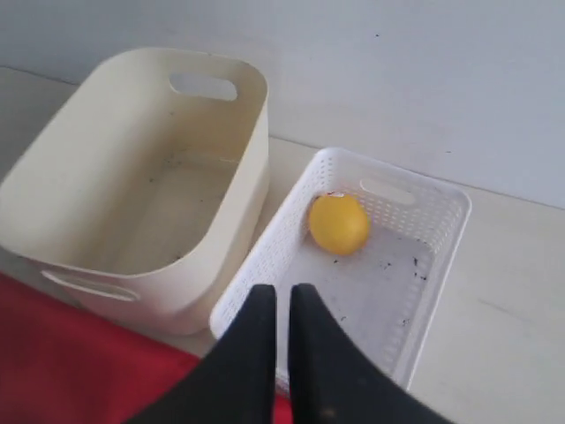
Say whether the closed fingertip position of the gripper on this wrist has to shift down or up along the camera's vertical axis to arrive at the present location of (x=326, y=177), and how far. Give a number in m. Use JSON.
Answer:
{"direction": "up", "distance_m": 0.051}

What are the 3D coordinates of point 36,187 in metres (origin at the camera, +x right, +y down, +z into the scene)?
(-0.207, -0.006, 0.373)

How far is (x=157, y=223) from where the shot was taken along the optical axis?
487mm

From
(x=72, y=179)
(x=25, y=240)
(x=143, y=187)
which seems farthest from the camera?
(x=143, y=187)

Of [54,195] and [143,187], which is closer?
[54,195]

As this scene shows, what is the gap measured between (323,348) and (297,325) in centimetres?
1.5

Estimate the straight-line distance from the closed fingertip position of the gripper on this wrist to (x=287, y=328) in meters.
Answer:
0.297

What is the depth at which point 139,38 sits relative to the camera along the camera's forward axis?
20.63 inches

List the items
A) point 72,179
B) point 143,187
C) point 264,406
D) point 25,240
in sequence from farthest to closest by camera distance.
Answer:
point 143,187
point 72,179
point 25,240
point 264,406

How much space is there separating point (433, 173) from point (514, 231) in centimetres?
10.2

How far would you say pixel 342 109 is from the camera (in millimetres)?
482

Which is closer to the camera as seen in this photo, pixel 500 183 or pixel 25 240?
pixel 25 240

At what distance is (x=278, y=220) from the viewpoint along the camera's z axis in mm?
378

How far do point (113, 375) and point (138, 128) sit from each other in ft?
0.843

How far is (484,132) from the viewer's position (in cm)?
43.1

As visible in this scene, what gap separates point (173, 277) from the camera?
1.001 ft

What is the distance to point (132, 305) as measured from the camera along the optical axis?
0.340 m

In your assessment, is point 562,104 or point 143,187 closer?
point 562,104

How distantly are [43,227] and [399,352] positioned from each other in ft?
1.082

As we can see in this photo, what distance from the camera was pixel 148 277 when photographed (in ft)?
0.957

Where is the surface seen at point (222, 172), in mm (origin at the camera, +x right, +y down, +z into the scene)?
(-71, -27, 523)

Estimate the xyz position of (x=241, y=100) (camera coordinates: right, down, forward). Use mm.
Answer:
(-41, -99, 454)

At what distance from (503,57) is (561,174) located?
5.75 inches

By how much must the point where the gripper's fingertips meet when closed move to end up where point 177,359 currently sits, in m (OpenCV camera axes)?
(-0.092, 0.111, 0.264)

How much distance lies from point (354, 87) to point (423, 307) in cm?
22.6

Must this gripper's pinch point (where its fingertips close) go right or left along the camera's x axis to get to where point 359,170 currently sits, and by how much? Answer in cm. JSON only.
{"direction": "right", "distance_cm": 7.5}

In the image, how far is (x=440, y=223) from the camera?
1.353 ft
